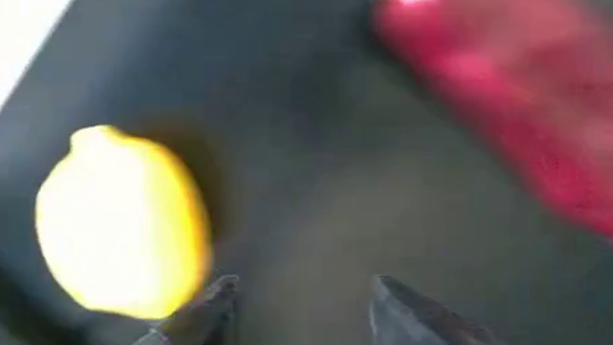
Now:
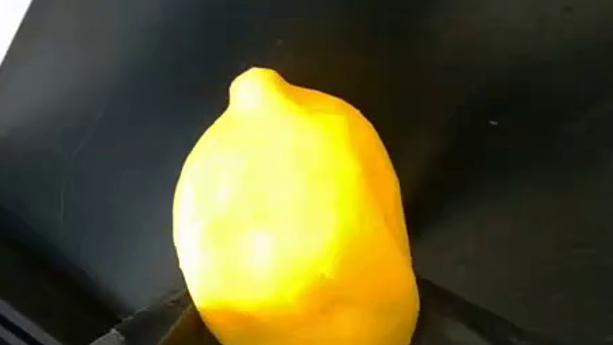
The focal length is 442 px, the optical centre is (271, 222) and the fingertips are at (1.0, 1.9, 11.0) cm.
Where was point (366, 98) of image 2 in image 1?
[200, 162]
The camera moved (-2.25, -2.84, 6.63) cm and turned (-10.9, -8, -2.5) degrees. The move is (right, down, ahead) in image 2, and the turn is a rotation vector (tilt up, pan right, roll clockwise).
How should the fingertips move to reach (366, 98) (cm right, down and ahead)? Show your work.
Same point in image 1: (200, 162)
Lens distortion: small
Corrected for the turn = (200, 162) rotated by (10.9, 8, 2.5) degrees = (265, 72)
Parallax in x = 265 - 366 = -101 px
Pixels from centre = 265 - 271 = -6 px
Depth = (focal length * move right - pixels from centre * move ahead) / parallax = (442 * (-2.25) - (-6) * 6.63) / (-101) = (-994.5 - (-39.78)) / (-101) = -954.72 / (-101) = 9.5 cm
Right of the camera = (x - centre x) * depth / focal length = (366 - 271) * 9.5 / 442 = 2.0 cm
Down from the camera = (y - centre y) * depth / focal length = (98 - 222) * 9.5 / 442 = -2.7 cm
Offset = (right, down, depth) - fingertips = (2.0, -2.7, 9.5) - (1.0, 1.9, 11.0) = (1.0, -4.6, -1.5) cm
Between the fingers? no
